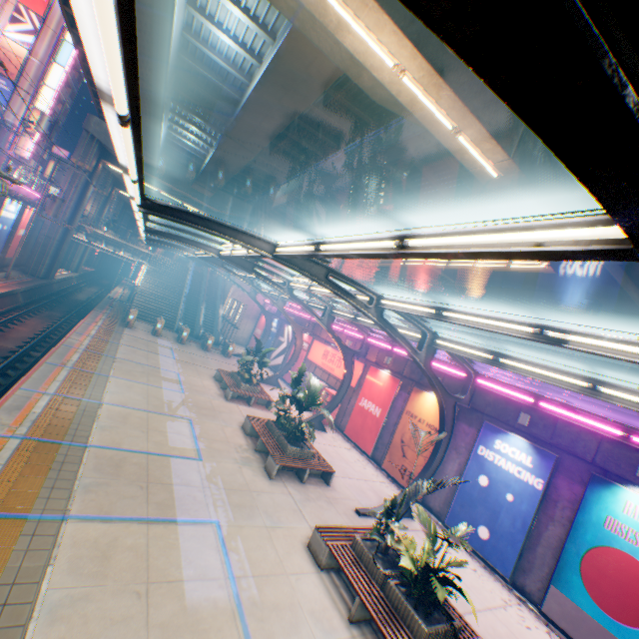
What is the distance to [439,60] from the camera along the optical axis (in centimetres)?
788

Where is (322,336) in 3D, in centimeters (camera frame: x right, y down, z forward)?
(27, 136, 2489)

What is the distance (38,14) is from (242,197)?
126 feet

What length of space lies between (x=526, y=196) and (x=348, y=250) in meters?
9.39

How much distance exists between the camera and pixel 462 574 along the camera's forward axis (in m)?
10.1

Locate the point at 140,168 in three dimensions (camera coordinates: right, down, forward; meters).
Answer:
(-2.53, -2.14, 4.51)

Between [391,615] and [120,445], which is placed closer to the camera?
[391,615]

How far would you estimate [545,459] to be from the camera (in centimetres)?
1065

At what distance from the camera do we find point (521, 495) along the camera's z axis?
427 inches

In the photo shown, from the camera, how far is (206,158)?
1092 inches

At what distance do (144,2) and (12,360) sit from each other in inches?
604

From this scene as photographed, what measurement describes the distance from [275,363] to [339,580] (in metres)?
22.7

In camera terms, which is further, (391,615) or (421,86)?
(421,86)

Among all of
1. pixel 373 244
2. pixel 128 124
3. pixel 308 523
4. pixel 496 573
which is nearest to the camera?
pixel 128 124

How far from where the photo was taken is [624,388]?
22.3 feet

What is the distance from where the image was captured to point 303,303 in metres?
16.6

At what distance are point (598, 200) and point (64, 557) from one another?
28.4ft

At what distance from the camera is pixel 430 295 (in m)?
45.2

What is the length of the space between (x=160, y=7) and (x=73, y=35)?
11.4 meters

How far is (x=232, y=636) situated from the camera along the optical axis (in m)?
5.51

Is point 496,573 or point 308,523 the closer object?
point 308,523

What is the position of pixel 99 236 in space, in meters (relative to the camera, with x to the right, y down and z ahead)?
(-24.40, -9.24, 35.41)

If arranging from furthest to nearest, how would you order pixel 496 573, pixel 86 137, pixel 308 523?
pixel 86 137, pixel 496 573, pixel 308 523
